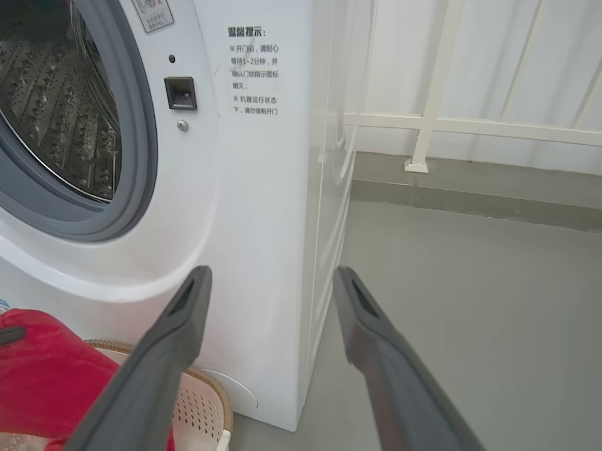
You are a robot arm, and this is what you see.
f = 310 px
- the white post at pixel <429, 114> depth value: 90.9 centimeters
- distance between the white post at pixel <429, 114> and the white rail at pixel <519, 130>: 26.0 centimeters
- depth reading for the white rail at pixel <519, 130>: 93.2 centimeters
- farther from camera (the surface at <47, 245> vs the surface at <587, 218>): the surface at <587, 218>
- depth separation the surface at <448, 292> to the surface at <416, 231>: 19.3 centimeters
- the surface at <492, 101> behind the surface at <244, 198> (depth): 74.8 centimeters
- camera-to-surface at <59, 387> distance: 23.8 centimeters
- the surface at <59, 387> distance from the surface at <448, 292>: 69.1 centimeters
